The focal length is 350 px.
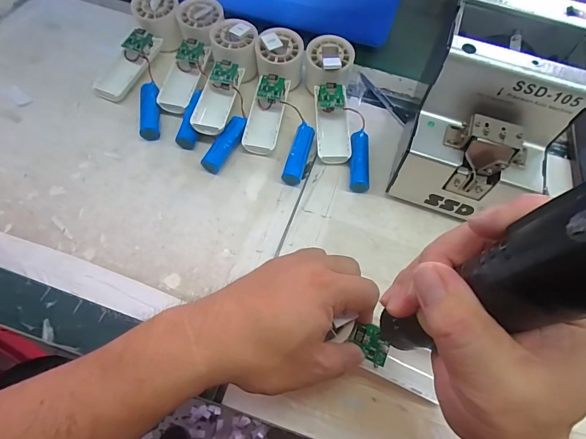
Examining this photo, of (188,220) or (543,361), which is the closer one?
(543,361)

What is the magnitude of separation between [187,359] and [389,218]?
24.9 centimetres

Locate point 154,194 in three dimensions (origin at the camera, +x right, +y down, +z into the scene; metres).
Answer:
(-0.146, -0.027, 0.374)

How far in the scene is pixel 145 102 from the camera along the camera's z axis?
407 millimetres

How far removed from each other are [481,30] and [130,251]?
1.334ft

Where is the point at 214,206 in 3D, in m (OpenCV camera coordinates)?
(-0.081, -0.014, 0.370)

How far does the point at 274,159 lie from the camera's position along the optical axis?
405mm

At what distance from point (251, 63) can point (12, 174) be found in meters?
0.286

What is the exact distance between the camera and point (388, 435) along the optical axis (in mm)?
279

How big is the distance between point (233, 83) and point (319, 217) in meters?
0.191

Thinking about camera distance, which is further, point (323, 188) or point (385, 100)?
point (385, 100)

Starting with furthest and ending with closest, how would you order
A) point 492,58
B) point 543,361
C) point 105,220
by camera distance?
1. point 105,220
2. point 492,58
3. point 543,361

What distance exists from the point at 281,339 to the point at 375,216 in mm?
204

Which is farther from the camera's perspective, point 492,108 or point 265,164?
point 265,164

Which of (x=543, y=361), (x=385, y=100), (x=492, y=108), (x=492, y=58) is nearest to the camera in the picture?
(x=543, y=361)

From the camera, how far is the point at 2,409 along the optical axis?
0.189 metres

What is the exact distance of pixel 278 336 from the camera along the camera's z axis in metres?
0.212

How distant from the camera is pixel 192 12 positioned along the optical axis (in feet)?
1.438

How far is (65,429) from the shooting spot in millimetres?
186

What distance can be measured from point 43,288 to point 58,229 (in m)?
0.059

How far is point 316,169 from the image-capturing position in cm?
39.9

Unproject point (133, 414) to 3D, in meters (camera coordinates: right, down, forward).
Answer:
(-0.089, 0.110, 0.200)

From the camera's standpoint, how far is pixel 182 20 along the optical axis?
1.426ft
